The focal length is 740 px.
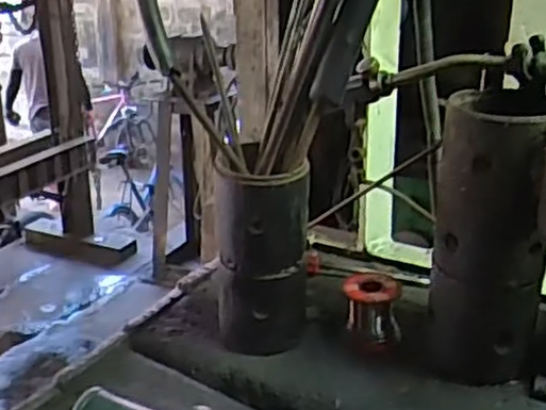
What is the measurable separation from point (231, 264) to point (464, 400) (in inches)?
8.85

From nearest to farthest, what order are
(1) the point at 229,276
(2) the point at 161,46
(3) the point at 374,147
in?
(2) the point at 161,46
(1) the point at 229,276
(3) the point at 374,147

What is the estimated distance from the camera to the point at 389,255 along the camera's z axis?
0.820 m

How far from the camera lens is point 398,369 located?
2.166 feet

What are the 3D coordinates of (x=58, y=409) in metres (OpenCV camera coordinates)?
(-0.178, 0.169, 0.611)

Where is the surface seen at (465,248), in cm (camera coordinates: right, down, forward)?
(15.5, 3.5, 60.1)

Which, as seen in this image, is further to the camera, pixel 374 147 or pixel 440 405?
pixel 374 147

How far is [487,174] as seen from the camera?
1.845 ft

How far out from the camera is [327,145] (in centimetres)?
81.3

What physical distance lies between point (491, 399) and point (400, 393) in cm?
7.3

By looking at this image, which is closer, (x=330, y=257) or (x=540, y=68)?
(x=540, y=68)

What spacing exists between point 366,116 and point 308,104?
14.3cm

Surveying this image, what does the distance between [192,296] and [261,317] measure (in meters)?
0.137

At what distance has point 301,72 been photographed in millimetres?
622

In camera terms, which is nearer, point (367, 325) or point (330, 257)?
point (367, 325)

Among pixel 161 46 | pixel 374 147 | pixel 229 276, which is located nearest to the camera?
pixel 161 46

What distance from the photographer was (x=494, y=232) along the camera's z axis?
1.921 ft

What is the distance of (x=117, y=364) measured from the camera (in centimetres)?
65.4

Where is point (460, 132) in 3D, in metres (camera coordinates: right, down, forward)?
(0.145, -0.056, 0.575)

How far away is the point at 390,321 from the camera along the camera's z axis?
2.274 feet

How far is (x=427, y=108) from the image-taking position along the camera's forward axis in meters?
0.770

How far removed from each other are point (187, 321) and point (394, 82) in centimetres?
30.4
